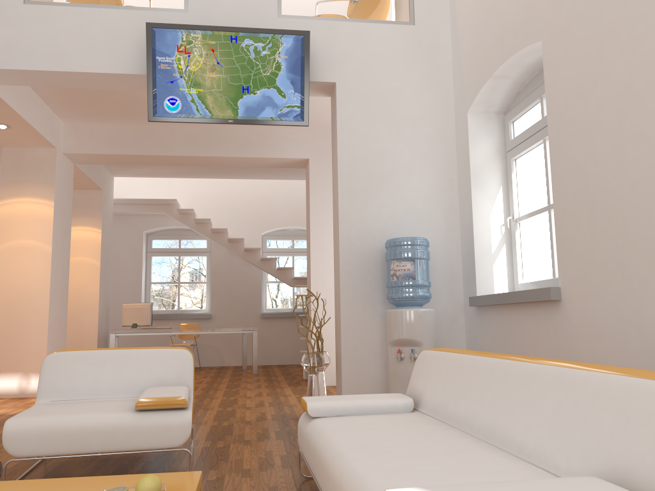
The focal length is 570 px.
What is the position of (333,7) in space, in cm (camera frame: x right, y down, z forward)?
(6, -224, 533)

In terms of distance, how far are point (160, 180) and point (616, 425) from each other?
1075cm

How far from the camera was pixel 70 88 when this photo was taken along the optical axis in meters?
6.21

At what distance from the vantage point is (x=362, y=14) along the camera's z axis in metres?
5.36

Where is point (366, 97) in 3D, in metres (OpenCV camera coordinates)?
(0.36, -1.37, 5.23)

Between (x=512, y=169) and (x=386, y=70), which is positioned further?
(x=386, y=70)

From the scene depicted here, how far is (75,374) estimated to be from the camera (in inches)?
137

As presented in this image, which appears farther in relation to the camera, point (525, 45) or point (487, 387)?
point (525, 45)

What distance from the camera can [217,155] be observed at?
24.5 ft

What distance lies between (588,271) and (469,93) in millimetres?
2315

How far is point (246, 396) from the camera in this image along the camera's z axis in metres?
6.31

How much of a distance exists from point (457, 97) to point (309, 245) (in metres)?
3.00

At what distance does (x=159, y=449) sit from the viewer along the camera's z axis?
9.67ft

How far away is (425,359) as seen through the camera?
295cm

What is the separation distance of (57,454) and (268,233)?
29.4 feet

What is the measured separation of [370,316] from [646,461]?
3674mm

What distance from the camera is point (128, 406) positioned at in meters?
3.15

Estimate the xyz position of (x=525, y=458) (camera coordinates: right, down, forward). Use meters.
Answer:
(0.62, 0.66, 1.76)

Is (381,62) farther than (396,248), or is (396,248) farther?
(381,62)

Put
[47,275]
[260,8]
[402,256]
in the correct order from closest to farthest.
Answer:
[402,256] < [260,8] < [47,275]

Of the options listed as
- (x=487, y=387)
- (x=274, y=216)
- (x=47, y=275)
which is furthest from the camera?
(x=274, y=216)

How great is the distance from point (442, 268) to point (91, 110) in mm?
4640

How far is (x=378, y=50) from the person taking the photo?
17.4 ft
